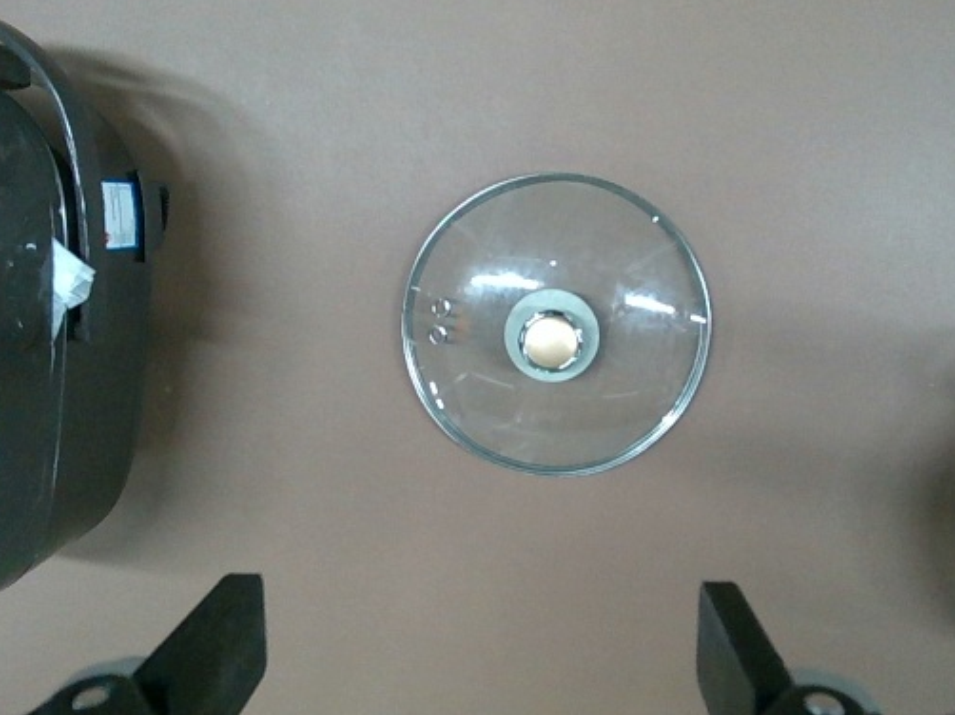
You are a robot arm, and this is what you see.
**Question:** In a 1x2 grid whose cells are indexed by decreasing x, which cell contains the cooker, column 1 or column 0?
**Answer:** column 1

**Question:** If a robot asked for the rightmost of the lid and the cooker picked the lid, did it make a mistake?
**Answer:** no

